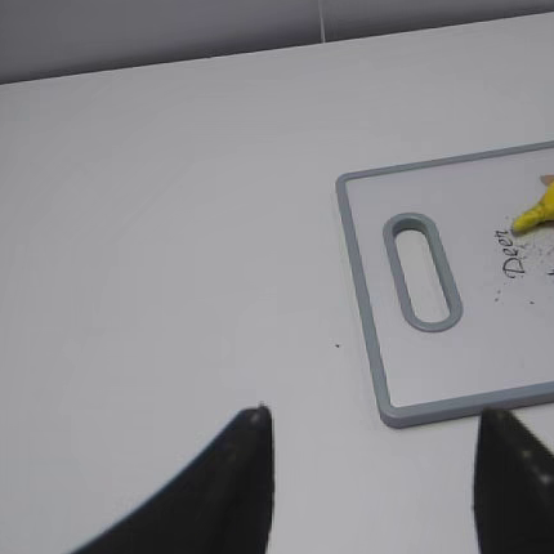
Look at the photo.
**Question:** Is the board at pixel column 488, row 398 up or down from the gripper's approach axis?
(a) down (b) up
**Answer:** a

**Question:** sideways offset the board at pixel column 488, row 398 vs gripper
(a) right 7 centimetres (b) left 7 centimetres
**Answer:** a

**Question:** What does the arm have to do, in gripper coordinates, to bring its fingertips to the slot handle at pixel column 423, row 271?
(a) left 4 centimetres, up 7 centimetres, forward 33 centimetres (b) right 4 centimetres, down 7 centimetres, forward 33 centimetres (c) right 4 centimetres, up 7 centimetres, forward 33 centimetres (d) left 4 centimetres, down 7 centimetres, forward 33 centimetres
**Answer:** b

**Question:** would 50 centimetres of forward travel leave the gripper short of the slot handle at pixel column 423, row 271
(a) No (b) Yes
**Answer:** a

